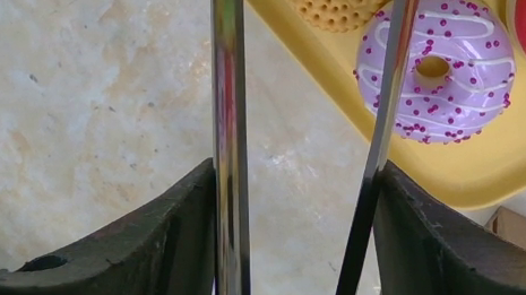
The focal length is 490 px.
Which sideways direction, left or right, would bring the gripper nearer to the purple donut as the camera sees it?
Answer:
right
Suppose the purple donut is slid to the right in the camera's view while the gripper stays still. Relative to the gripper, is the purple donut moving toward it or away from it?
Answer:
away from it
